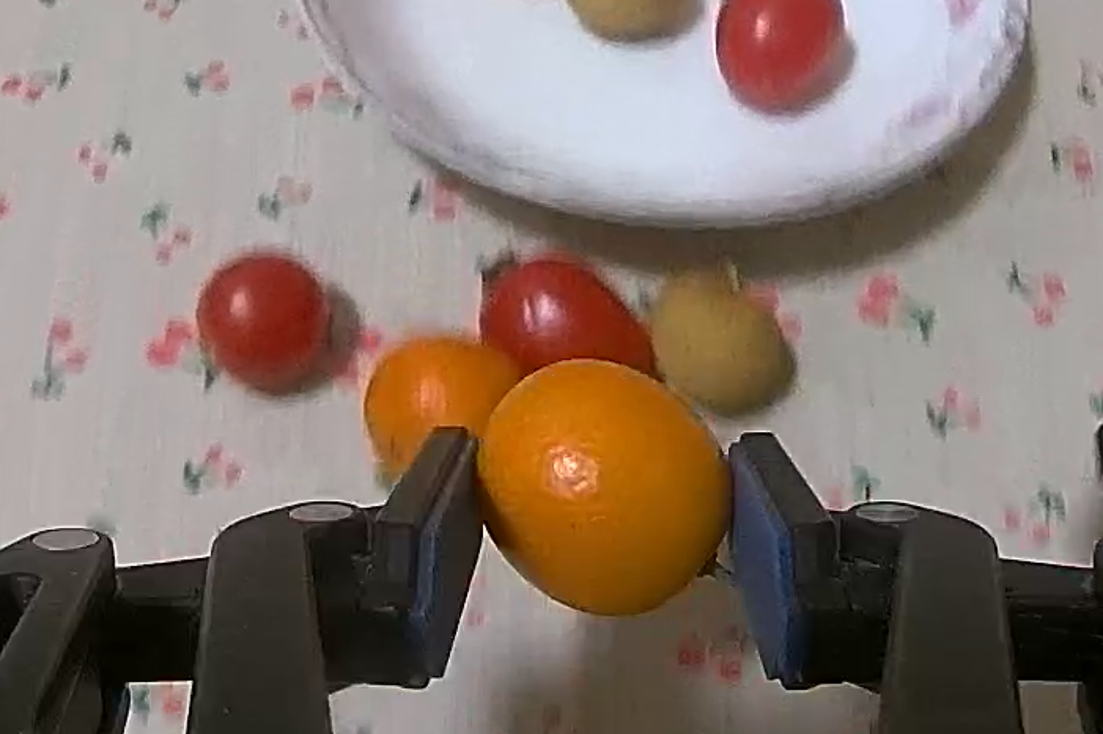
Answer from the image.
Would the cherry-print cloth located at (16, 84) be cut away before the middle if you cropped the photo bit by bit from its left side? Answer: yes
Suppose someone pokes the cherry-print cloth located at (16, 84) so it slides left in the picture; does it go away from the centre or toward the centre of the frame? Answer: away from the centre
